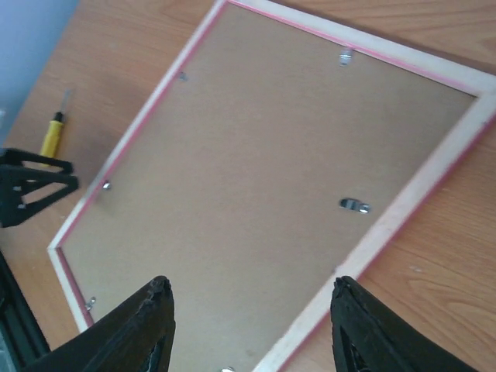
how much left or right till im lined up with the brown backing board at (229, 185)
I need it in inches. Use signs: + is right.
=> -0.9
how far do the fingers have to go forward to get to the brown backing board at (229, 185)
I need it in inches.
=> 8.4
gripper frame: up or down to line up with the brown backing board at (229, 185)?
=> down
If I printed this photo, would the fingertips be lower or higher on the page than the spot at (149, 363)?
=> higher
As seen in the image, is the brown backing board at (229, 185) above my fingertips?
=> yes
